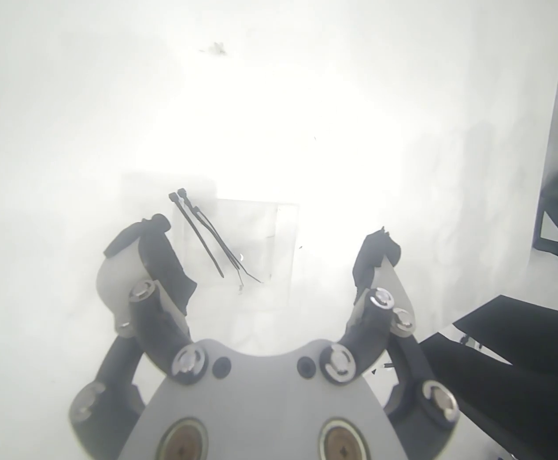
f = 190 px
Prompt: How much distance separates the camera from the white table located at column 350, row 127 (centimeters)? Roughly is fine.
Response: 20 cm.

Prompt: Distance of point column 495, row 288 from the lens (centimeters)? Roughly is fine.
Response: 37 cm.

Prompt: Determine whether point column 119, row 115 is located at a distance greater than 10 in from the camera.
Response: No.

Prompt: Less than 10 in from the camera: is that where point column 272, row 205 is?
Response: Yes.

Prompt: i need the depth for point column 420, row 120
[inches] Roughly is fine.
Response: 9 in.

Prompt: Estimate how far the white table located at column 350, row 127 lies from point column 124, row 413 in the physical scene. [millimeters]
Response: 249 mm.

